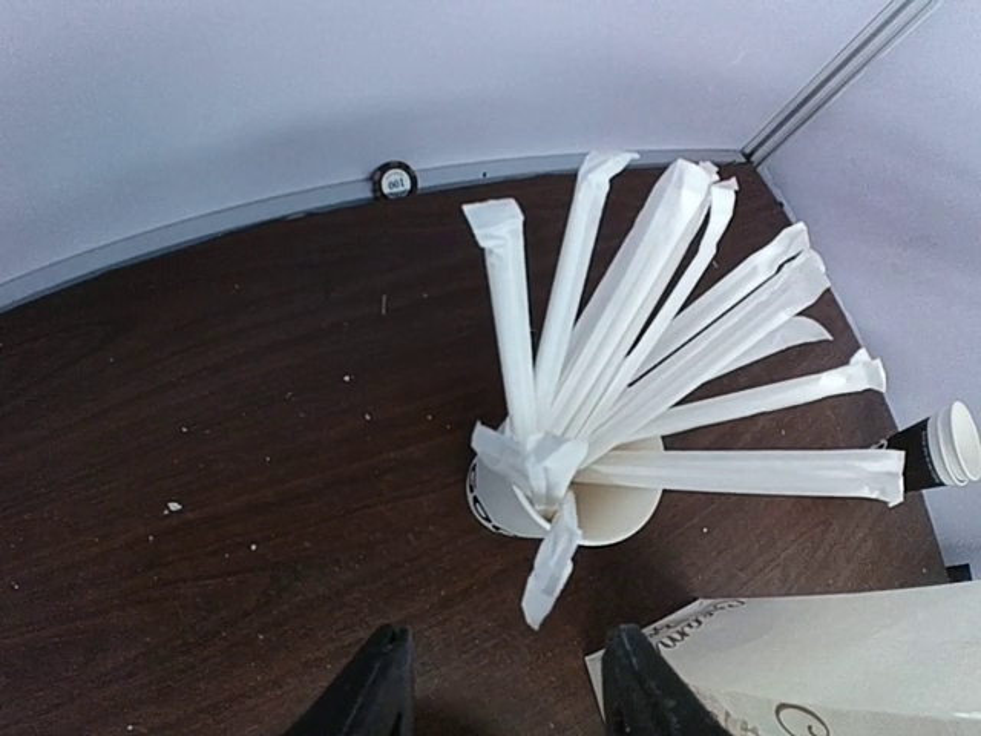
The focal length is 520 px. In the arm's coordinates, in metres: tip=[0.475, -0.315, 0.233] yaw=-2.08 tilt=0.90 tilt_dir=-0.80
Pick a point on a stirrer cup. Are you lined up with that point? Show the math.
Stirrer cup: pixel (613, 508)
Where the gripper would land if lowered straight down: (382, 614)
Error right in the picture ≈ 0.105 m
Error up in the picture ≈ 0.058 m
Picture right, in the arm's axes = (cos(yaw), sin(yaw)) = (cos(-2.08), sin(-2.08)) = (-0.487, -0.873)
Picture up, in the arm's axes = (-sin(yaw), cos(yaw)) = (0.873, -0.487)
Move = error right × picture right + error up × picture up = 0.105 × (-0.487, -0.873) + 0.058 × (0.873, -0.487) = (-0.001, -0.120) m
Target = tip + move = (0.475, -0.315) + (-0.001, -0.120) = (0.474, -0.435) m
Distance to move = √((-0.001)² + (-0.120)²) = 0.120 m
Lined up (within 0.02 m)? 0.120 ≥ 0.02, so no
